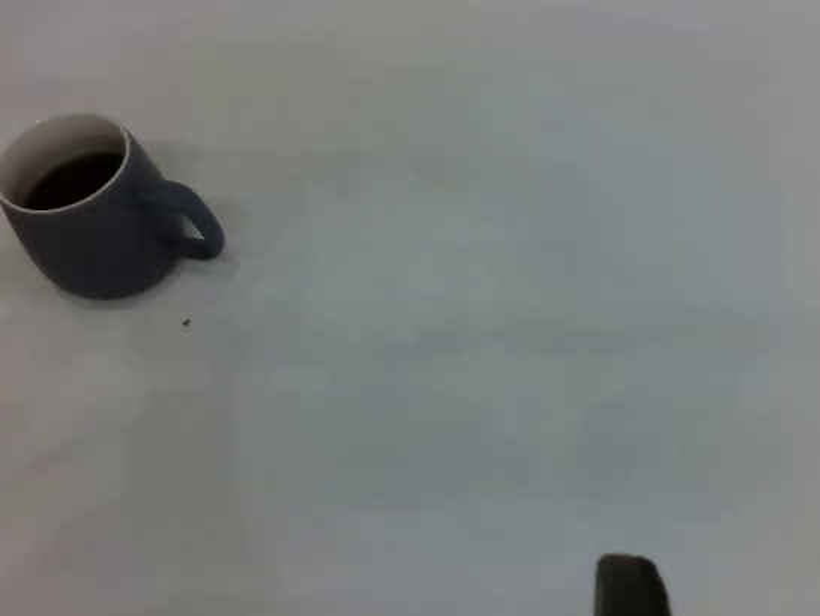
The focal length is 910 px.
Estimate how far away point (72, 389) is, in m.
0.561
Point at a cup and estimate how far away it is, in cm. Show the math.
Pixel: (93, 226)
Edges: (33, 259), (157, 166)
Span in the image = √((157 - 33)² + (259 - 166)²) = 155 px
Physical span ≈ 9.3 cm
Distance = focal length × physical span / span in the image = 910 × 9.3 / 155 = 54.6 cm
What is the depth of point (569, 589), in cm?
48.7
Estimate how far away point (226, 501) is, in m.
0.521
